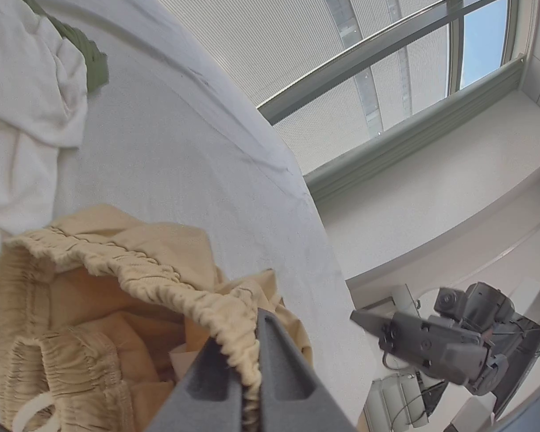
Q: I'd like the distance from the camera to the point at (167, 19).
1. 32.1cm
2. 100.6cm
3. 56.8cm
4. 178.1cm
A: 3. 56.8cm
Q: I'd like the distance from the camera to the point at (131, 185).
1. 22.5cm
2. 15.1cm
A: 1. 22.5cm
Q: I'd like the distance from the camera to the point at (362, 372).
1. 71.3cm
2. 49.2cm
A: 1. 71.3cm
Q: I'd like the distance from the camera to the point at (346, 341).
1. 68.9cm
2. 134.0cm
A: 1. 68.9cm
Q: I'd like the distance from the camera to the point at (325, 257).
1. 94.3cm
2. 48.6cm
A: 1. 94.3cm
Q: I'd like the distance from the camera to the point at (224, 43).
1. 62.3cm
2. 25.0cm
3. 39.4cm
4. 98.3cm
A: 4. 98.3cm
